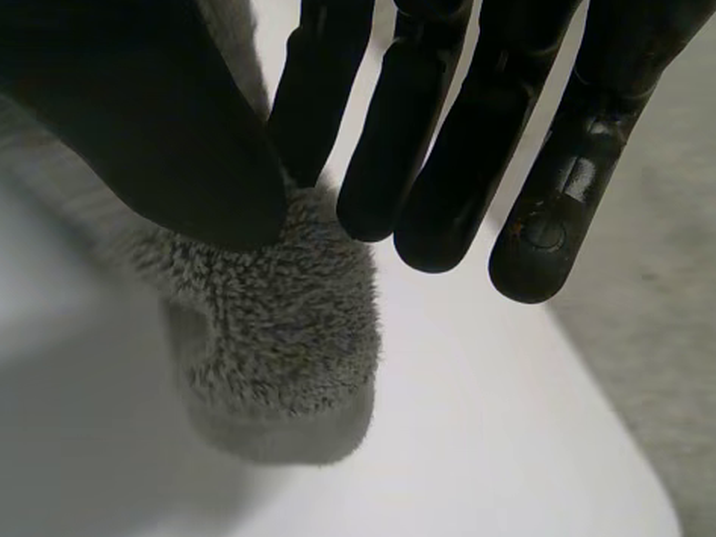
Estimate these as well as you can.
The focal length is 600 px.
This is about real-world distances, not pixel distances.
Pixel (638, 474) and pixel (707, 129) are thirty-five centimetres apart.
Pixel (441, 374) and pixel (471, 465) are six centimetres apart.
Pixel (574, 295) and pixel (105, 325) are fifty-six centimetres apart.
In the comparison between pixel (638, 474) and pixel (471, 465), the closer to the camera is pixel (471, 465).
Pixel (662, 120) sits sixty centimetres from the camera.
